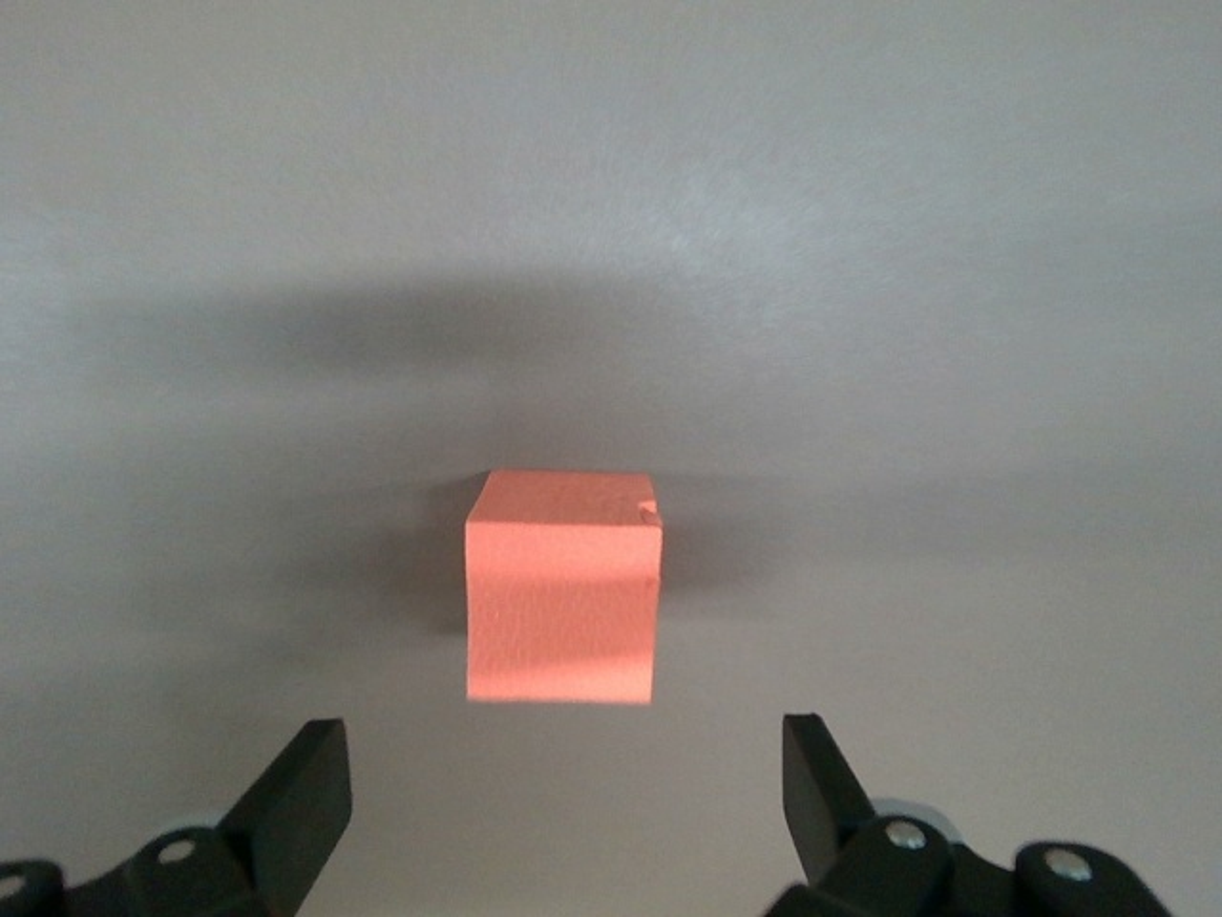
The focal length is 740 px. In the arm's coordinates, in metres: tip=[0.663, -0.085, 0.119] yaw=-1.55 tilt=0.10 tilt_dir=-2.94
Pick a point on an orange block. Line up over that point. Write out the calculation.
Orange block: at (568, 595)
Going straight down, the gripper lands at: (574, 608)
Error right in the image ≈ -0.002 m
Error up in the image ≈ 0.005 m
Image right, in the arm's axes = (cos(yaw), sin(yaw)) = (cos(-1.55), sin(-1.55)) = (0.021, -1.000)
Image up, in the arm's axes = (-sin(yaw), cos(yaw)) = (1.000, 0.021)
Move = error right × image right + error up × image up = -0.002 × (0.021, -1.000) + 0.005 × (1.000, 0.021) = (0.005, 0.002) m
Target = tip + move = (0.663, -0.085) + (0.005, 0.002) = (0.668, -0.083) m
Length of the move = √(0.005² + 0.002²) = 0.005 m
Already lined up (within 0.02 m)? 0.005 < 0.02, so yes
